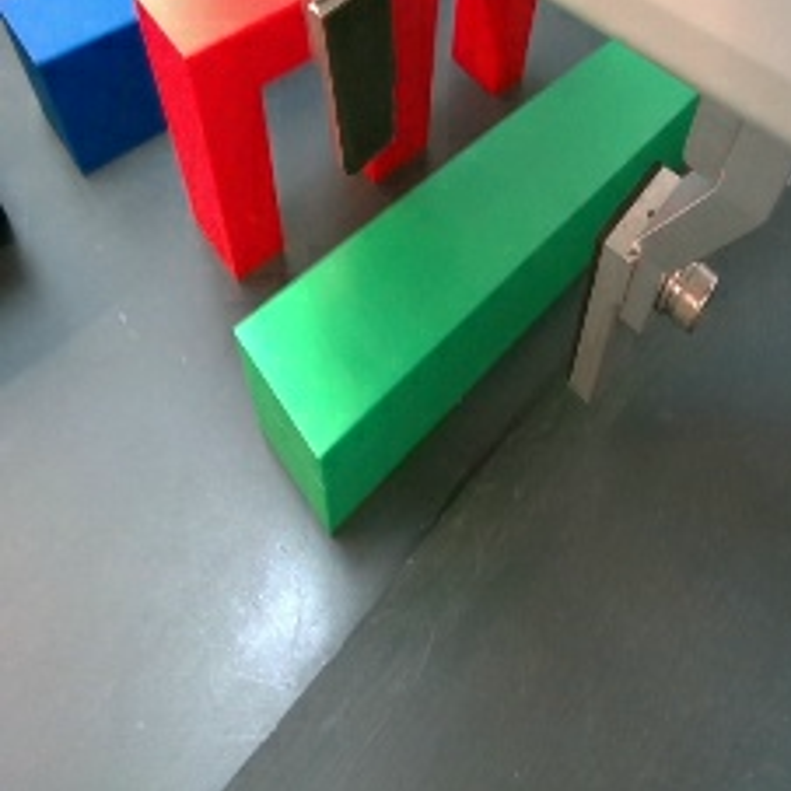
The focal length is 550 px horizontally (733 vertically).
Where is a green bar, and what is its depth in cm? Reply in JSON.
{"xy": [365, 351], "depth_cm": 14.3}
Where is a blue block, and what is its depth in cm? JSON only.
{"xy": [75, 33], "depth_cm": 19.0}
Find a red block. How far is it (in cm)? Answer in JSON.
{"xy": [218, 29], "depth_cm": 14.7}
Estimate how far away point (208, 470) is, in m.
0.163
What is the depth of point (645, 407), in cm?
14.4
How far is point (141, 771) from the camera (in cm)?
12.9
